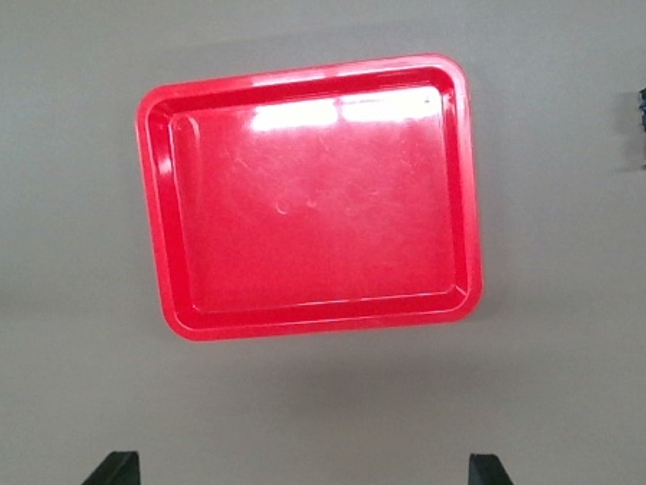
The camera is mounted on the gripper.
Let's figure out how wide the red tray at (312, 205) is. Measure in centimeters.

33.1 centimeters

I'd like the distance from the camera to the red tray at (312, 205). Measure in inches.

23.1 inches

